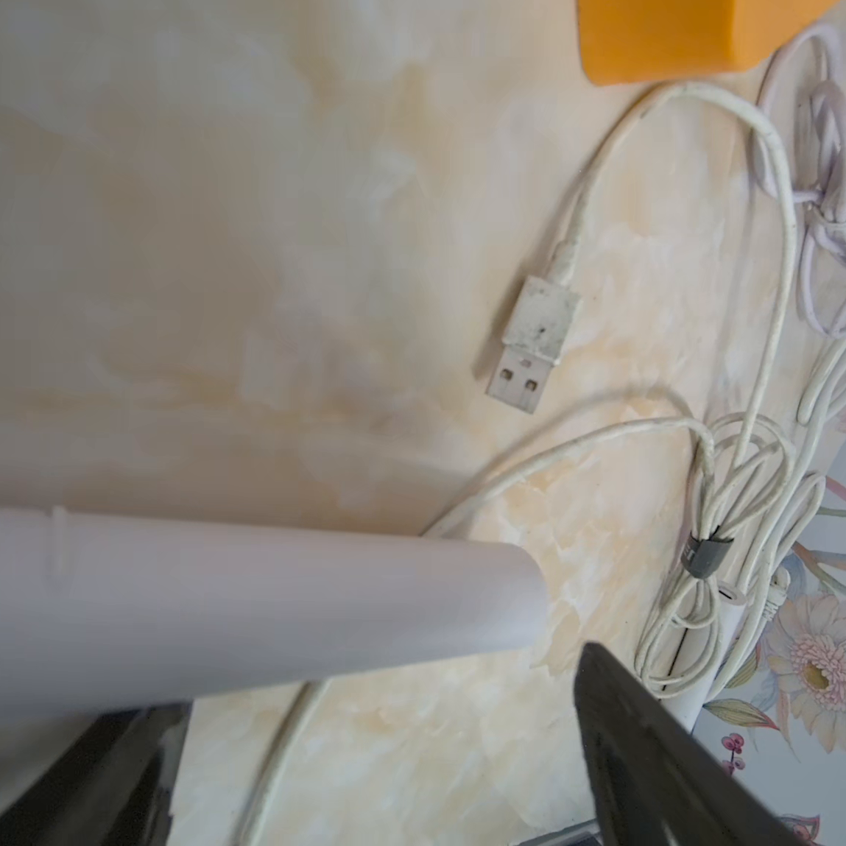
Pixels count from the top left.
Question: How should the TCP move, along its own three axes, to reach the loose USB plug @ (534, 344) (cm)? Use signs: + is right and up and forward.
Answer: [3.4, 4.6, 4.5]

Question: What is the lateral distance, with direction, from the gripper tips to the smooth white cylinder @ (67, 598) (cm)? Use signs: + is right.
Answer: -3.9

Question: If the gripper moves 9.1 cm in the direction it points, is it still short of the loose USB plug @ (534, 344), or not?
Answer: nope

